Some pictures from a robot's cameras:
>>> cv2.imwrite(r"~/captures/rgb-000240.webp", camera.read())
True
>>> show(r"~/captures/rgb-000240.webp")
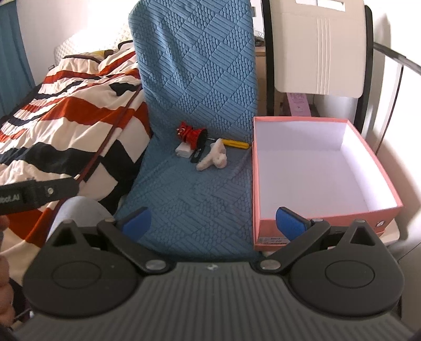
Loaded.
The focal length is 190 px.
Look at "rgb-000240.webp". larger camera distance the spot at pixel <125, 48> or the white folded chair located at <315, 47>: The spot at pixel <125, 48>.
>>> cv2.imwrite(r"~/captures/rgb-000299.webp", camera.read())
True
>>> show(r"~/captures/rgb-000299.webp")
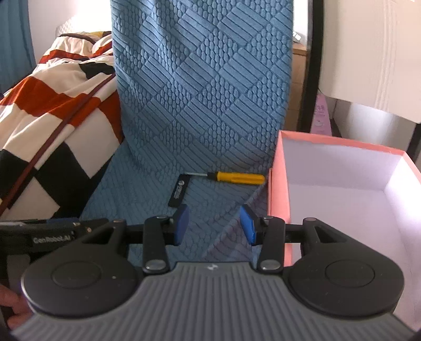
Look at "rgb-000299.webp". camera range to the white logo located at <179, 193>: 357 millimeters.
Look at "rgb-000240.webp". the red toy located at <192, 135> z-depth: 577 millimeters.
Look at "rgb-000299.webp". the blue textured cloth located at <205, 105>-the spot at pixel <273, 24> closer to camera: The spot at pixel <273, 24>.
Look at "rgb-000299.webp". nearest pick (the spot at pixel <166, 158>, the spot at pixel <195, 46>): The spot at pixel <195, 46>.
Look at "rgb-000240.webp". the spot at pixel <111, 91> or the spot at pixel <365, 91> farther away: The spot at pixel <111, 91>.
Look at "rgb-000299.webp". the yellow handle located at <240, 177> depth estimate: 371 millimeters.
